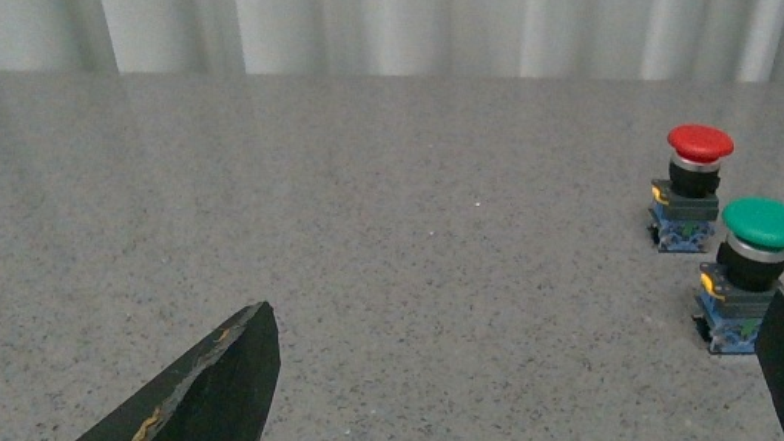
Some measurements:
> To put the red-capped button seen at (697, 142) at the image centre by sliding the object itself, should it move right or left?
left
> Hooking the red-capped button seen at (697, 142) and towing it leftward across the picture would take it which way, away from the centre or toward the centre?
toward the centre
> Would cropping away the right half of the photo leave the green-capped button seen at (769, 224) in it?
no
